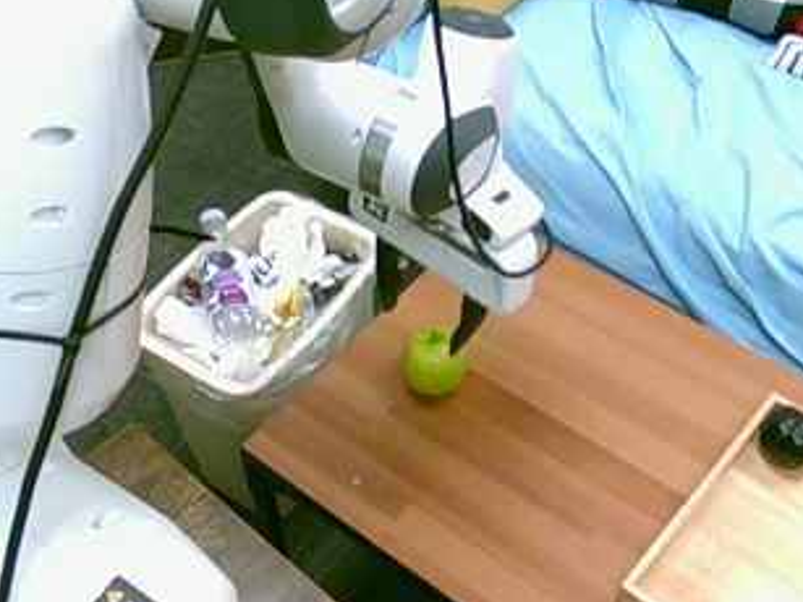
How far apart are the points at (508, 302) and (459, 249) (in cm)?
6.6
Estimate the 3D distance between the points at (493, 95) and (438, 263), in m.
0.203
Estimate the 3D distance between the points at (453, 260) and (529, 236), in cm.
7.7
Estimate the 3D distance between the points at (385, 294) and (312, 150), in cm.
29.1
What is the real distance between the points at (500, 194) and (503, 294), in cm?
9.0
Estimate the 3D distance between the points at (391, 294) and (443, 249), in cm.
12.2
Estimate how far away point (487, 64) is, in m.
0.807
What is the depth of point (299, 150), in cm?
81.3
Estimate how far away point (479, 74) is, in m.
0.805
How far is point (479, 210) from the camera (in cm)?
89.0
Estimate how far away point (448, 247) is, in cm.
95.4
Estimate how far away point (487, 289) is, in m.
0.944
